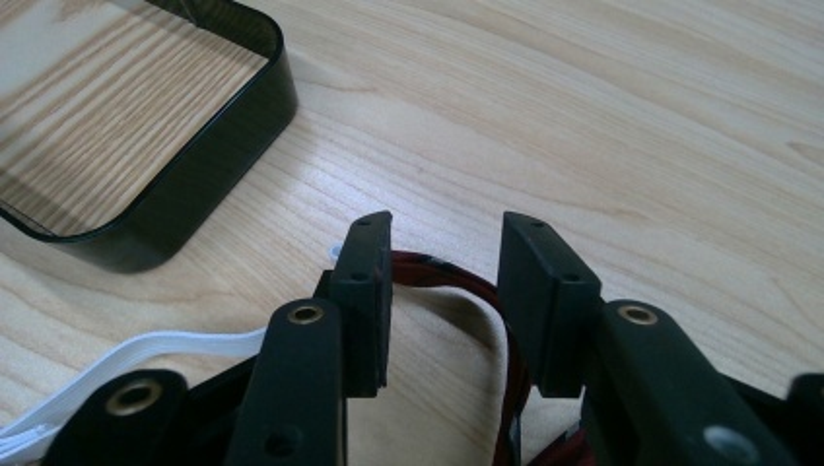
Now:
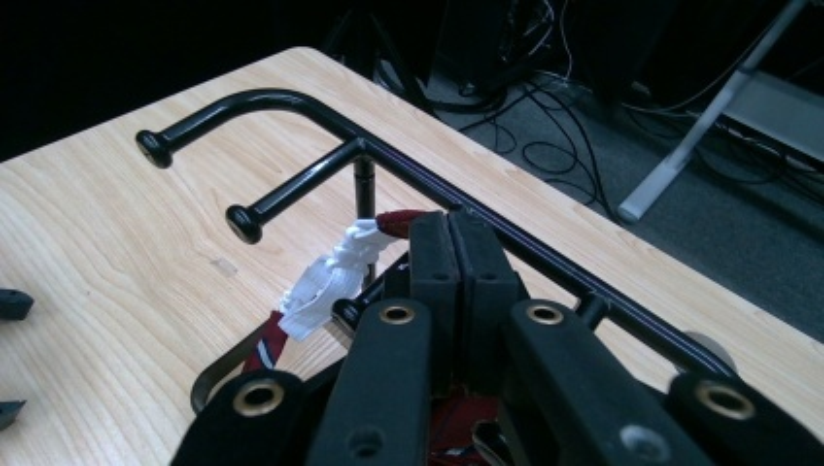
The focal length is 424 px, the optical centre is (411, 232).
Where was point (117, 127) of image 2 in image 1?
out of view
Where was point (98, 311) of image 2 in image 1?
out of view
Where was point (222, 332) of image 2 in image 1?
out of view
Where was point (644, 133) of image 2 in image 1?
out of view
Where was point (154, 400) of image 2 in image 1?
out of view
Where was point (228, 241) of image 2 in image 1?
out of view
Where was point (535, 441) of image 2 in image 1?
on the gripper
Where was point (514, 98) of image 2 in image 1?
out of view
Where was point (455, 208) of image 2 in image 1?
moved
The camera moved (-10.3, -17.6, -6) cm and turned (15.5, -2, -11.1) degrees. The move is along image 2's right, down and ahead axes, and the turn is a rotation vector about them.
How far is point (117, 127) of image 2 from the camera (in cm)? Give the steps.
Same point in image 1: out of view, so can't triangulate
Depth ≈ 42.0 cm
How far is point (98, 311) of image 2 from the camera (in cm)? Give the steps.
Same point in image 1: out of view, so can't triangulate
Depth ≈ 29.6 cm
